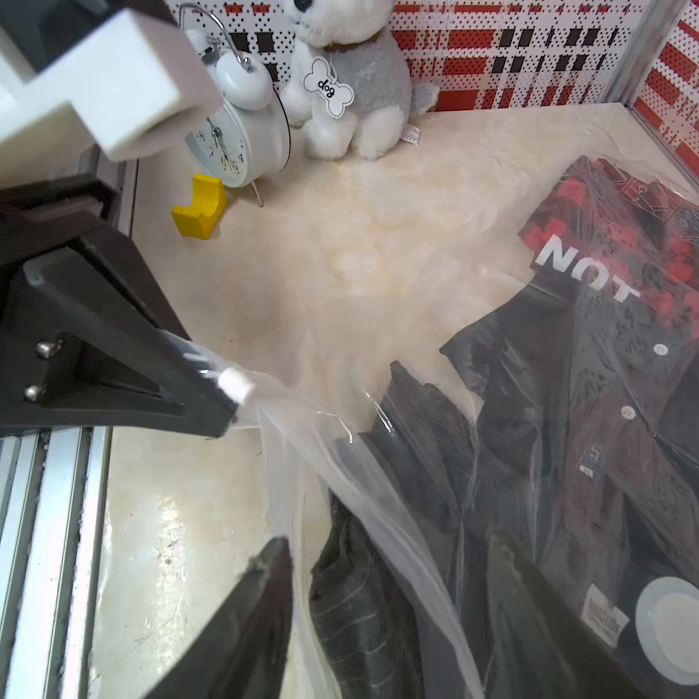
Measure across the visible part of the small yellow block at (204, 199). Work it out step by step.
Physical span ≈ 6.9 cm
Edges: (183, 236), (217, 178)
Apparent span = √((217 - 183)² + (236 - 178)²) = 67 px
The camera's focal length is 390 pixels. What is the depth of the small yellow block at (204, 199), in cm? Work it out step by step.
Depth = focal length × physical span / apparent span = 390 × 6.9 / 67 = 40.2 cm
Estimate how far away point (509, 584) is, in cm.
8.4
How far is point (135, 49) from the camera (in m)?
0.10
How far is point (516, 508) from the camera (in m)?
0.28
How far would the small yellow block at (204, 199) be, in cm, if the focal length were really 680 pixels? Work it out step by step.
Depth = focal length × physical span / apparent span = 680 × 6.9 / 67 = 70.0 cm
